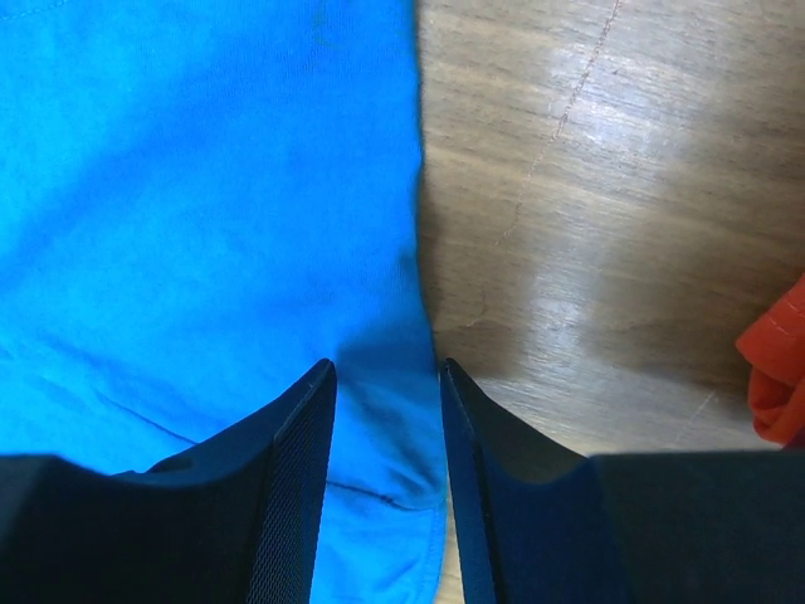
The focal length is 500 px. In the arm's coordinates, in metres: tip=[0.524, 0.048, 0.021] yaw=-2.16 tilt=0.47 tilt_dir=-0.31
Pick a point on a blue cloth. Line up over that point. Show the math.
Blue cloth: pixel (210, 157)
Spot straight below the gripper: (387, 366)
Gap right in the image ≈ -0.046 m
Gap up in the image ≈ 0.062 m
Image right, in the arm's axes = (cos(yaw), sin(yaw)) = (cos(-2.16), sin(-2.16)) = (-0.556, -0.831)
Image up, in the arm's axes = (-sin(yaw), cos(yaw)) = (0.831, -0.556)
Move = gap right × image right + gap up × image up = -0.046 × (-0.556, -0.831) + 0.062 × (0.831, -0.556) = (0.077, 0.004) m
Goal = tip + move = (0.524, 0.048) + (0.077, 0.004) = (0.601, 0.052) m
Distance to move = √(0.077² + 0.004²) = 0.077 m
Lined up already (within 0.02 m)? 0.077 ≥ 0.02, so no
